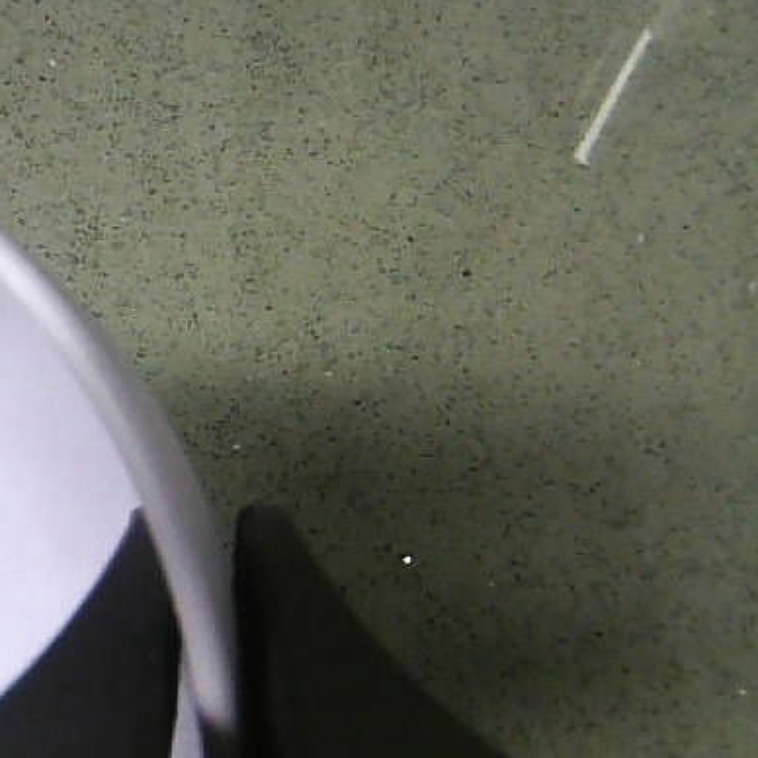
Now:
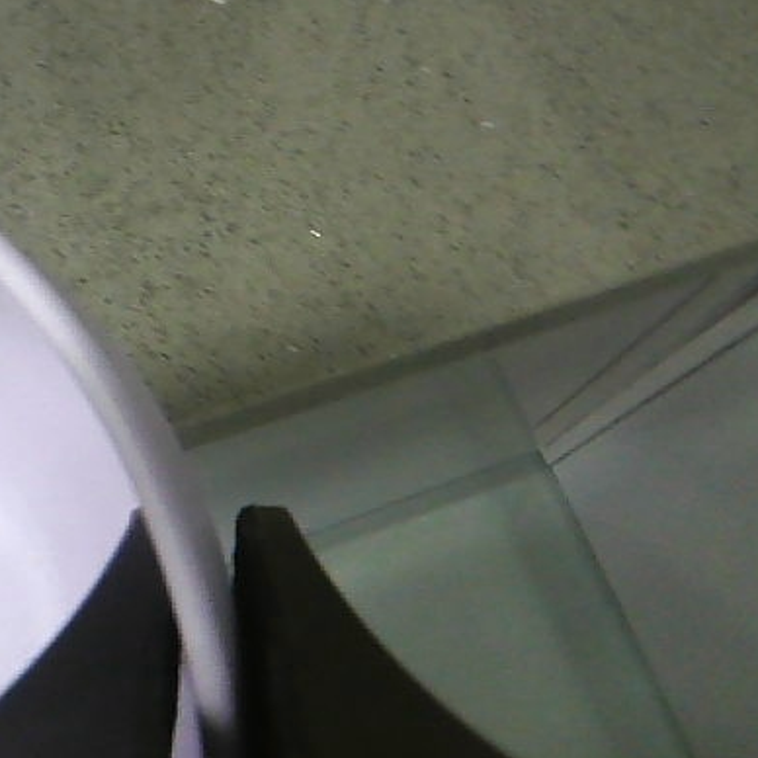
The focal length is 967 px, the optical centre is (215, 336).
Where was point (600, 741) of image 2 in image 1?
out of view
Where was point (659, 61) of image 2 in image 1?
out of view
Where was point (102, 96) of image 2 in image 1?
[642, 410]
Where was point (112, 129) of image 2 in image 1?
[650, 455]
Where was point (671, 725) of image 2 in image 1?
out of view
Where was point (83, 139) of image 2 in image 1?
[615, 458]
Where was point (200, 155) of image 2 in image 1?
[751, 517]
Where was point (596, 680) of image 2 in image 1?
out of view
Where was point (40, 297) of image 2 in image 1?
moved
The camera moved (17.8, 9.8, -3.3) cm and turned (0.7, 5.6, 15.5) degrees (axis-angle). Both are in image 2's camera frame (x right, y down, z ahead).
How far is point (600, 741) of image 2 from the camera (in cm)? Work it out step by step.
In image 1: out of view, so can't triangulate
Depth ≈ 106.5 cm
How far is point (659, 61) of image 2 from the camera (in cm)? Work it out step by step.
In image 1: out of view, so can't triangulate
Depth ≈ 42.2 cm
